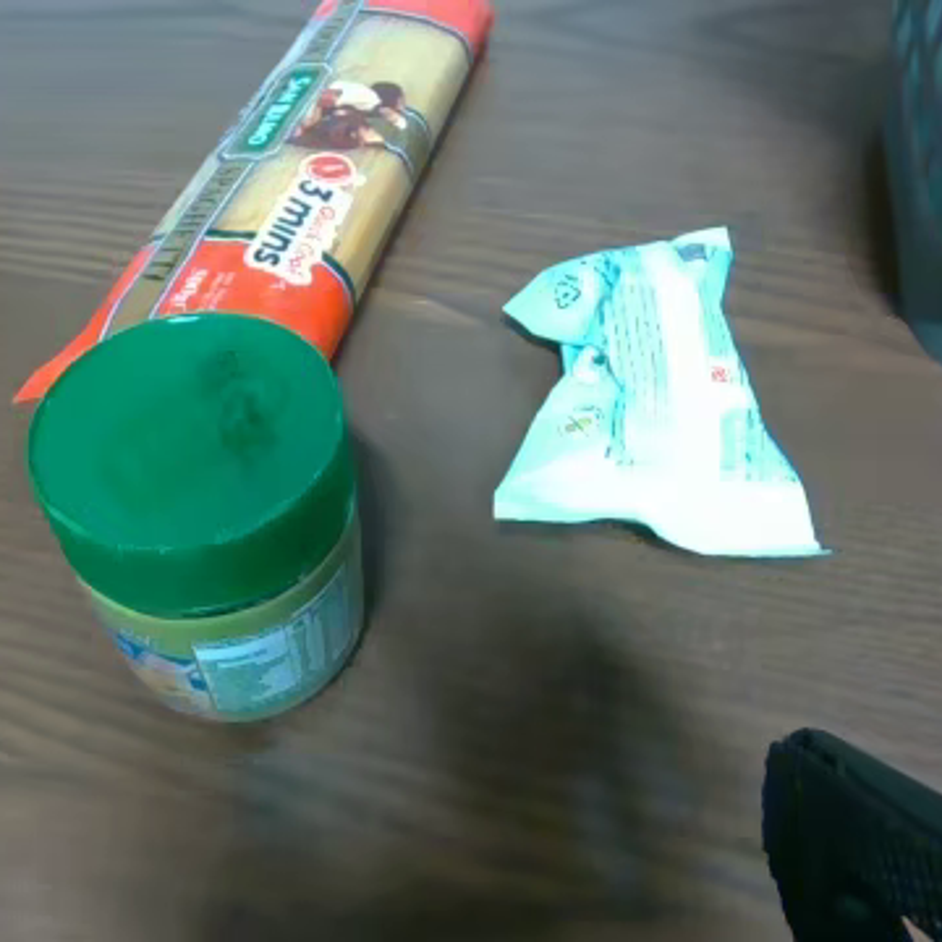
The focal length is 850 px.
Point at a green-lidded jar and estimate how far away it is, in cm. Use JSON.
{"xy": [189, 435], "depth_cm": 17.1}
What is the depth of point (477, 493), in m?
0.260
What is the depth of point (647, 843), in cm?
19.4
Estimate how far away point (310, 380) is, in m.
0.178
